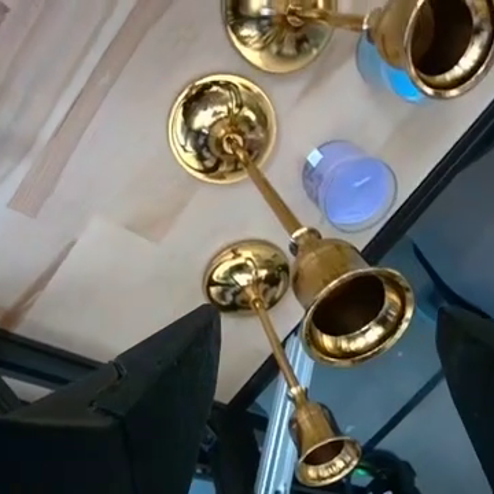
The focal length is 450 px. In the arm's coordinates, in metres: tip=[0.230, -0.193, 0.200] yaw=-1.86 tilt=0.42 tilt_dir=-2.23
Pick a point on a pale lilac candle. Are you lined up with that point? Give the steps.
Pale lilac candle: at (349, 183)
Going straight down, the gripper lands at: (306, 300)
Offset right in the picture ≈ 0.095 m
Offset up in the picture ≈ -0.028 m, ignoring height (the point only appears above the landing spot because of the viewpoint)
Picture right, in the arm's axes = (cos(yaw), sin(yaw)) = (cos(-1.86), sin(-1.86)) = (-0.285, -0.958)
Picture up, in the arm's axes = (-sin(yaw), cos(yaw)) = (0.958, -0.285)
Move = offset right * picture right + offset up * picture up = 0.095 * (-0.285, -0.958) + (-0.028) * (0.958, -0.285) = (-0.054, -0.083) m
New position = tip + move = (0.230, -0.193) + (-0.054, -0.083) = (0.176, -0.276) m
Distance to move = sqrt((-0.054)^2 + (-0.083)^2) = 0.099 m
Lined up (within 0.02 m)? 0.099 >= 0.02, so no
